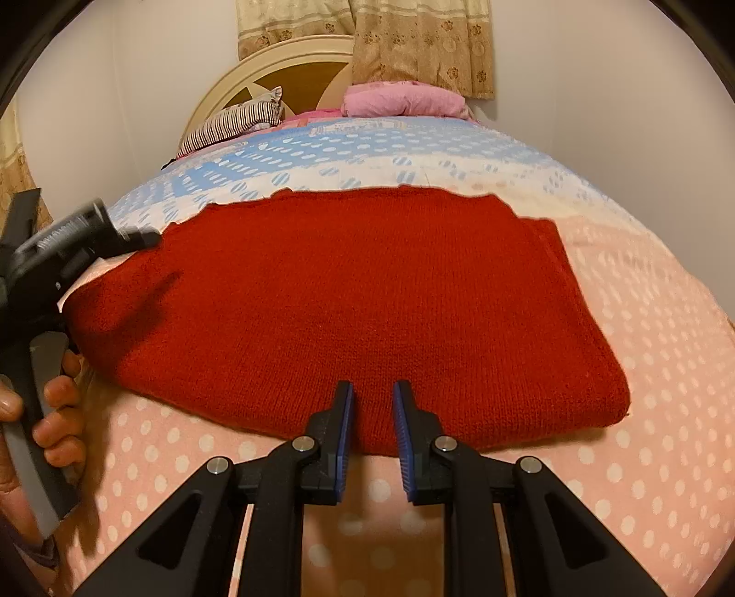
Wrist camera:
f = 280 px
pink pillow in frame: true
camera-to-point <348, 323> distance: 5.9 inches
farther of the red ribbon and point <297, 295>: not found
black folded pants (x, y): not found
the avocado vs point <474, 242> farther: not in the image
the striped pillow depth estimate: 45.2 inches
